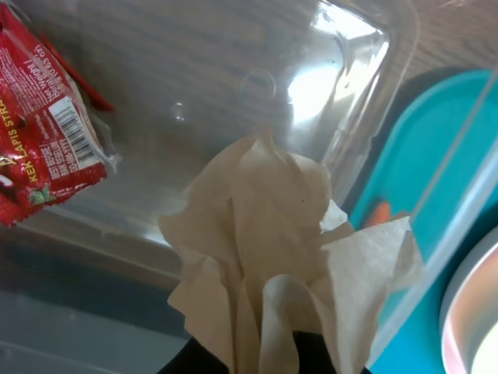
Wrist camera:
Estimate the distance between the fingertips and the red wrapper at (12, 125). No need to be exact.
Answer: 15 cm.
